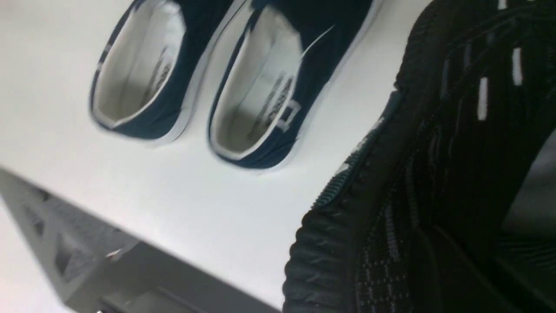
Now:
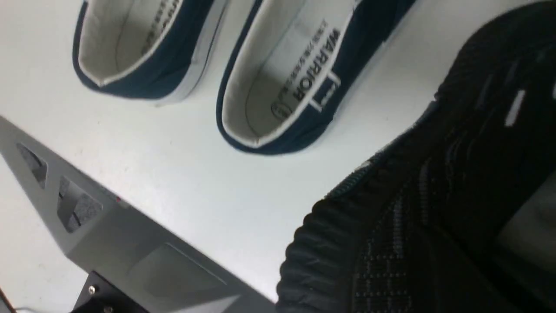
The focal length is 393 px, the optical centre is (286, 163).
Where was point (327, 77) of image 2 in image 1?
[289, 105]
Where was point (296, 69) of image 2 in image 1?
[264, 107]
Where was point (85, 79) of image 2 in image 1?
[99, 124]
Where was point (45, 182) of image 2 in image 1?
[44, 236]
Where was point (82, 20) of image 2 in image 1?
[96, 81]
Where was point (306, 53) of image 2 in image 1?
[271, 95]
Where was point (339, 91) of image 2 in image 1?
[299, 114]
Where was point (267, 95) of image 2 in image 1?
[244, 127]
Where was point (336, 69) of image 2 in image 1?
[295, 97]
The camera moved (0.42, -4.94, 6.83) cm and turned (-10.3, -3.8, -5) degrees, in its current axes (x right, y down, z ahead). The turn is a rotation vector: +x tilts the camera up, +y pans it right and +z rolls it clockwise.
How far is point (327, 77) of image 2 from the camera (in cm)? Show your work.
Same point in image 1: (289, 105)
Lens distortion: small
With the camera's turn undone = (289, 105) rotated by (10.3, 3.8, 5) degrees = (324, 31)
Disparity in y = 31 - 77 = -46 px
Pixels from centre = 31 - 163 = -132 px
Depth = (focal length * move down - pixels from centre * move ahead) / disparity = (393 * (-4.94) - (-132) * 6.83) / (-46) = (-1941.42 - (-901.56)) / (-46) = -1039.86 / (-46) = 22.6 cm
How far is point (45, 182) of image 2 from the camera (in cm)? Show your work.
Same point in image 1: (44, 236)
Lens distortion: small
With the camera's turn undone = (44, 236) rotated by (10.3, 3.8, 5) degrees = (79, 144)
Disparity in y = 144 - 182 = -38 px
Pixels from centre = 144 - 163 = -19 px
Depth = (focal length * move down - pixels from centre * move ahead) / disparity = (393 * (-4.94) - (-19) * 6.83) / (-38) = (-1941.42 - (-129.77)) / (-38) = -1811.65 / (-38) = 47.7 cm
